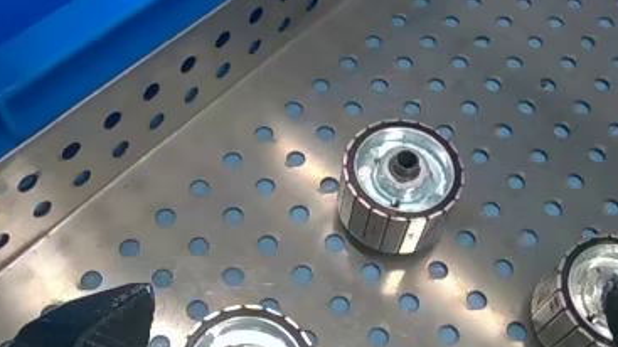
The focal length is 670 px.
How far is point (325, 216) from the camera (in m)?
0.235
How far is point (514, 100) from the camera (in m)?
0.266
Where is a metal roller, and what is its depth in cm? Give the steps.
Position in the image: (403, 174)
Endpoints: (394, 254), (408, 121)
Size in pixels = √((408 - 394)² + (254 - 121)²) = 134 px
Physical size ≈ 4.4 cm
Distance = focal length · physical size / size in pixels = 670 · 4.4 / 134 = 22.0 cm
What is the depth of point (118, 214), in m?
0.227
